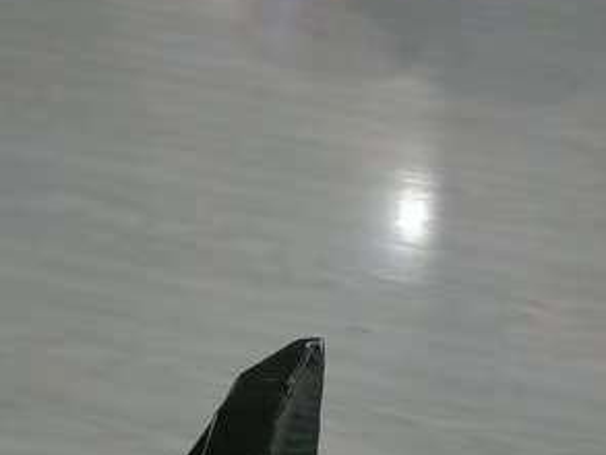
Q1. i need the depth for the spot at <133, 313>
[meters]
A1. ~1.019 m

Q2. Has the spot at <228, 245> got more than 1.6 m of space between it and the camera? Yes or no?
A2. No

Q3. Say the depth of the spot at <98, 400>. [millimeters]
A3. ~946 mm

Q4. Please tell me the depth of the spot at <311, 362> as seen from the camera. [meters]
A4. ~0.108 m

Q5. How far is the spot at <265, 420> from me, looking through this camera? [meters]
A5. ~0.089 m

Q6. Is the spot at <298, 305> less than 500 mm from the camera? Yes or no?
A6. No

